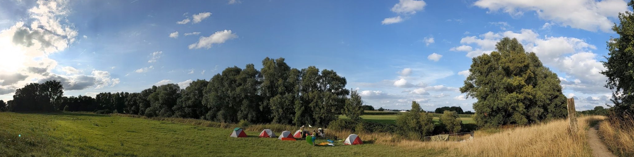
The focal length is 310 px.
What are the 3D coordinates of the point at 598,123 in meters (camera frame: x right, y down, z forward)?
(15.64, 2.54, 17.89)

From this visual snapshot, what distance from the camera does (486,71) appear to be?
36.2 meters

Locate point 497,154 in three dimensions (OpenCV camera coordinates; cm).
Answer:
(672, 286, 1178)

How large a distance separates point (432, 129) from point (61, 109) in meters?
49.4

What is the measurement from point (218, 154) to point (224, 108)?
32746 mm

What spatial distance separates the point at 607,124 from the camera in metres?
13.9

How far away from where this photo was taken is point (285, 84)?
4147 cm

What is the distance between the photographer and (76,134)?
43.3 ft

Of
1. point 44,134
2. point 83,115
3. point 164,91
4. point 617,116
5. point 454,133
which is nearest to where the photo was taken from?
point 44,134

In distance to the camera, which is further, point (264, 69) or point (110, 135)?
point (264, 69)

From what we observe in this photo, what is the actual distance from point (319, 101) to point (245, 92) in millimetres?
12133

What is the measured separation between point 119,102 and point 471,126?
2956 inches

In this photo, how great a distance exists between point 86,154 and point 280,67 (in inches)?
1304

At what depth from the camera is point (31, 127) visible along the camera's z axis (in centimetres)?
1251

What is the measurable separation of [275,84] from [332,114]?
31.7 ft

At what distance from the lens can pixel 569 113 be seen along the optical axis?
43.2 ft

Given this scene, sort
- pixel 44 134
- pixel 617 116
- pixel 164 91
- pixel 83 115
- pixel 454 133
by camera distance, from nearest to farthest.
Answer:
pixel 44 134, pixel 617 116, pixel 83 115, pixel 454 133, pixel 164 91

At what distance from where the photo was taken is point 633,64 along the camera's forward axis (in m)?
12.3

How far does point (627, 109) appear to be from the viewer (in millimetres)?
14389

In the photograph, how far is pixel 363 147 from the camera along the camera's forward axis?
21100 mm

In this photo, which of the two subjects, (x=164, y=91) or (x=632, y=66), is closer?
(x=632, y=66)

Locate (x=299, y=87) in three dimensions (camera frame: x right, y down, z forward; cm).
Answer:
(-235, 116, 4014)
